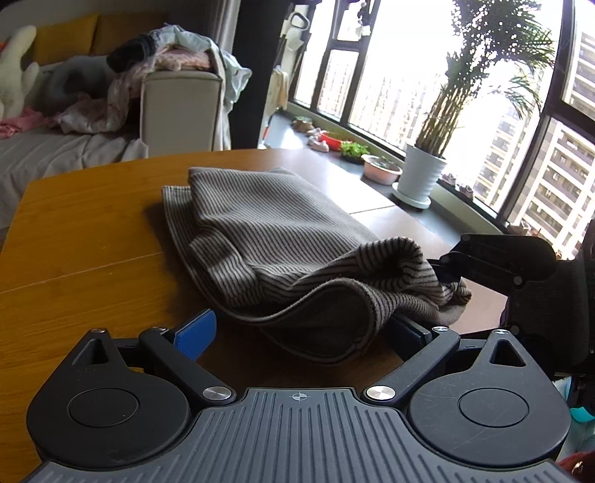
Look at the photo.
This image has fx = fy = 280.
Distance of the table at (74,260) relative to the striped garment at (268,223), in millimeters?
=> 205 mm.
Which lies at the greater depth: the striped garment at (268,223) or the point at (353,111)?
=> The point at (353,111).
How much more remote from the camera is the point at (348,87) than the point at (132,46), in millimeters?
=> 2241 mm.
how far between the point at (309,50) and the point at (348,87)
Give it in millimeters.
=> 1125 mm.
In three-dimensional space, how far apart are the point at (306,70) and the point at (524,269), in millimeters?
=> 4092 mm.
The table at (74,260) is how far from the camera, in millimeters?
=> 214 mm.
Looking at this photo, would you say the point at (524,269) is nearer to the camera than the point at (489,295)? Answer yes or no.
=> Yes.
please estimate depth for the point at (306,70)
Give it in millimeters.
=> 3392 mm.
